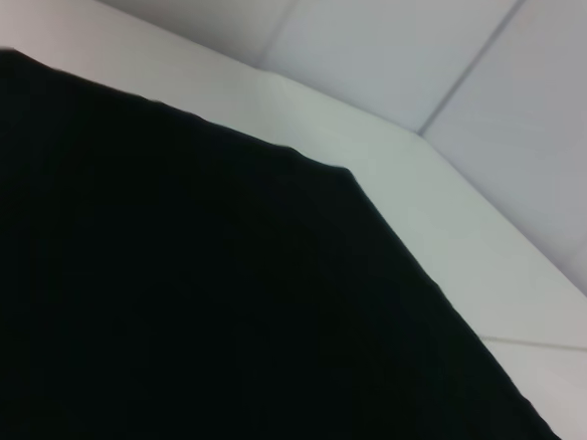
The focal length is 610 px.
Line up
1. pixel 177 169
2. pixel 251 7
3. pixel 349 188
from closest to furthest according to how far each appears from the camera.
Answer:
pixel 177 169 < pixel 349 188 < pixel 251 7

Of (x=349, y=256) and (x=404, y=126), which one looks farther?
(x=404, y=126)

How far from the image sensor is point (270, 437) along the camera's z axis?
1.109 feet

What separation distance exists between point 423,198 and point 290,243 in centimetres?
38.1

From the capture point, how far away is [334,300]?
1.617 feet

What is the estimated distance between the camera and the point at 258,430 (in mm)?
337

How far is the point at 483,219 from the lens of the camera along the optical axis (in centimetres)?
93.9

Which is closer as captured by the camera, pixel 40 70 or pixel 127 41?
pixel 40 70

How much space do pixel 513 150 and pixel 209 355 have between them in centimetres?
83.0

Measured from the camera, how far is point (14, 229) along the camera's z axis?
0.36 m

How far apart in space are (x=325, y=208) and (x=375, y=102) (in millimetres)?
518

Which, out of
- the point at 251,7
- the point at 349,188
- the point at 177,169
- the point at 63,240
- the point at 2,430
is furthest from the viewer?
the point at 251,7

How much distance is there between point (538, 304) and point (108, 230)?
1.845 ft

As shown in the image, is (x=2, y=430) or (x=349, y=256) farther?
(x=349, y=256)

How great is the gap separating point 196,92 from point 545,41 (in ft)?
2.11

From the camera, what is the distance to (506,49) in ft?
3.58

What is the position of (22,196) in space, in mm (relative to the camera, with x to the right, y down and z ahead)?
(-171, -15, 387)

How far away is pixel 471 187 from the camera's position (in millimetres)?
1064

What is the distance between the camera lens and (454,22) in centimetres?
105.6

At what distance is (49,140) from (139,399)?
238mm

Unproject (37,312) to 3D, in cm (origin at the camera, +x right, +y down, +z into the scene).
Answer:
(-13.2, 4.8, 31.6)

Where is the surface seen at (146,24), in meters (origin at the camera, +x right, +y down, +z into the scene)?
(-0.196, -0.261, 0.822)

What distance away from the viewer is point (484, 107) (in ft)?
3.62
